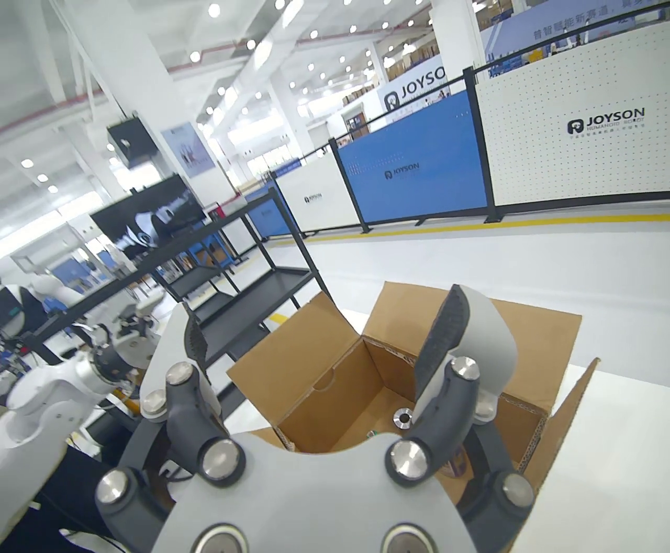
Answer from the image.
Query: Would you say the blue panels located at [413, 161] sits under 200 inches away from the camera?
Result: yep
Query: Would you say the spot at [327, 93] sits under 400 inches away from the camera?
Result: yep
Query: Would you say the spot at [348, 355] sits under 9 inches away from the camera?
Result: nope
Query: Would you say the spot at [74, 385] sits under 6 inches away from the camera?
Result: nope
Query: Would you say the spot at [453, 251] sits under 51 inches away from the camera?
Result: nope
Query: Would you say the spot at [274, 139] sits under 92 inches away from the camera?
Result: nope
